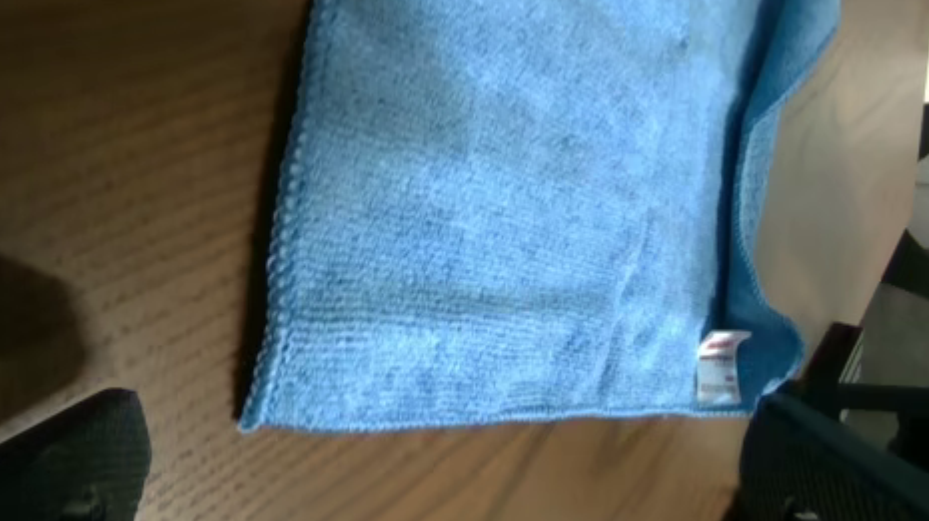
Query: wrist cam says up or down from the tool axis for the blue cloth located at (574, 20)? Reply in plain English.
Result: As shown by the wrist cam, the gripper reaches the blue cloth in aim by moving up.
Query: Along the gripper's forward direction, how far do the fingertips have left to the blue cloth? Reply in plain English.
Result: The gripper's remaining advance to be level with the blue cloth is 11.7 centimetres.
Query: Is the blue cloth positioned to the left or right of the gripper in this frame? Reply in plain English.
Result: The lateral correction needed for the blue cloth is to the right.
Query: Is the small white tag sitting left or right of the fingertips? Reply in plain English.
Result: The lateral correction needed for the small white tag is to the right.
Query: After going 9 centimetres forward, am I still short of the small white tag? (yes/no)
Result: Yes.
